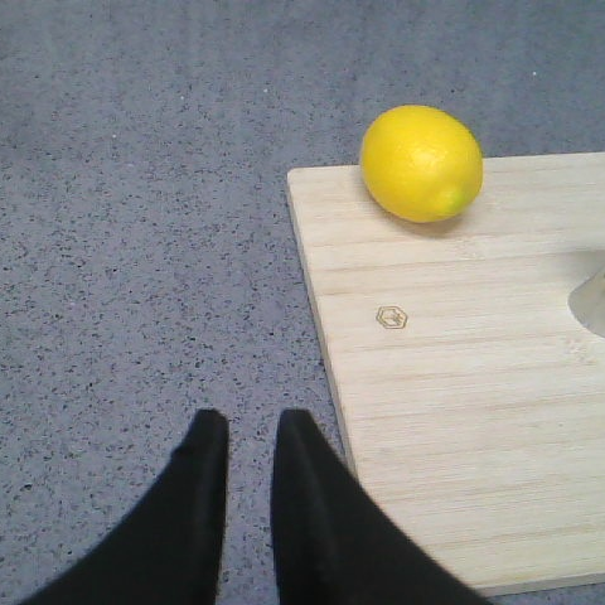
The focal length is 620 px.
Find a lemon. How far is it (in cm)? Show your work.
Position in the image: (420, 156)
Opposite edges: (361, 163), (482, 163)
Size in the image = 482 - 361 = 121 px
True size ≈ 7.0 cm
Distance from the camera = focal length * true size / size in the image = 620 * 7.0 / 121 = 35.9 cm
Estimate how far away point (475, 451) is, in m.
0.294
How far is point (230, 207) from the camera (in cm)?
43.4
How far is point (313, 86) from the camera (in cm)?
54.2
